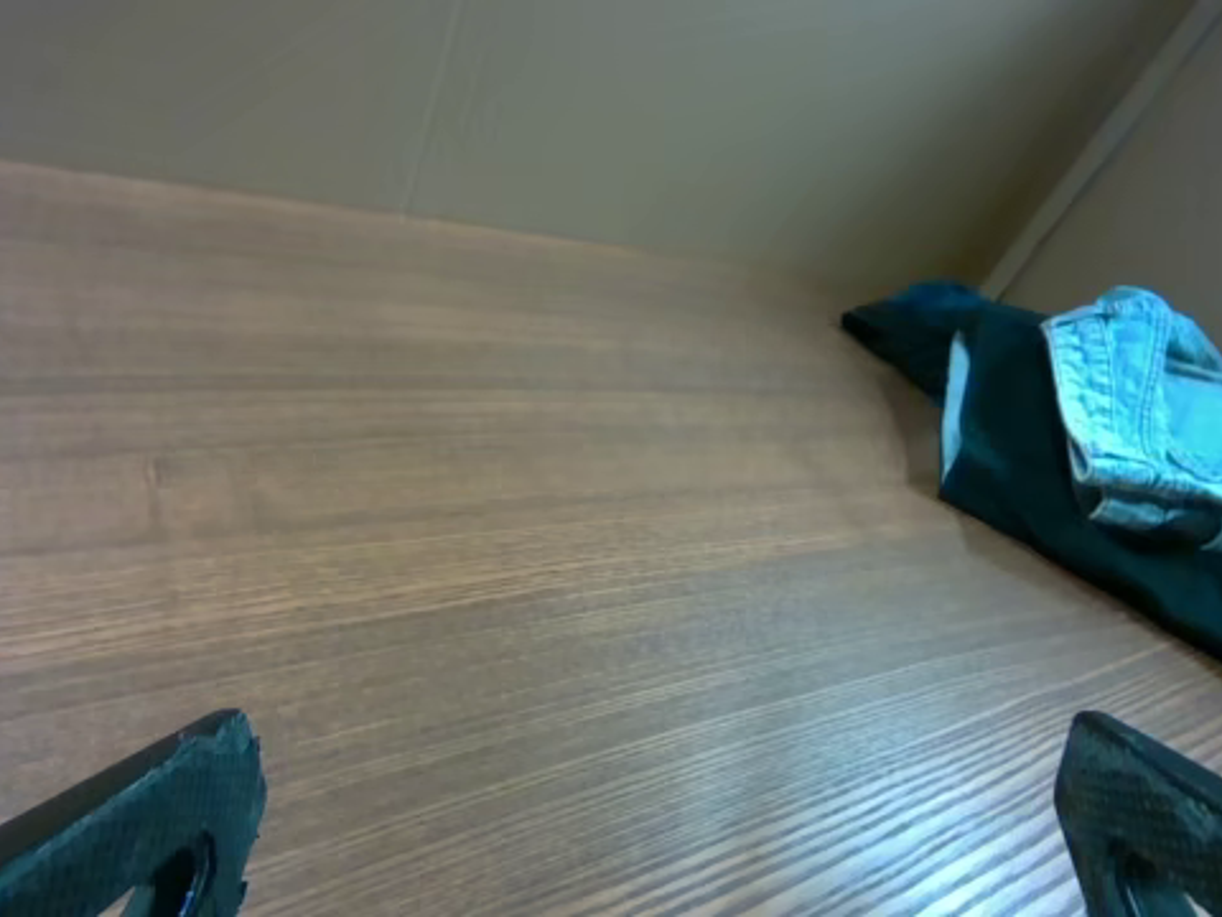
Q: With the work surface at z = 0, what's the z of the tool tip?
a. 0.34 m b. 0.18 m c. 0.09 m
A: b
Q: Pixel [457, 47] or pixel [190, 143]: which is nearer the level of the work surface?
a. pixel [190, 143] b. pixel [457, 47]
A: a
